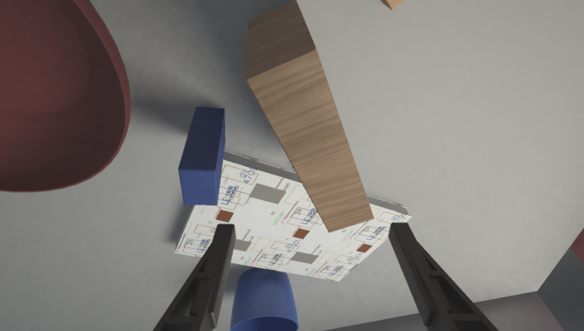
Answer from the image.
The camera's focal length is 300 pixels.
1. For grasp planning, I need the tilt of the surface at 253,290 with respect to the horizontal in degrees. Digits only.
83
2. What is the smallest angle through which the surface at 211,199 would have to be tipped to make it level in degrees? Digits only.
0
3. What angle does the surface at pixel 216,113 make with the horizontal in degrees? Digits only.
90
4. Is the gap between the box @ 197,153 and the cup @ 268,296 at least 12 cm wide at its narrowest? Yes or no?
Yes
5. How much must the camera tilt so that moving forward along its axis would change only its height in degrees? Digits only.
42
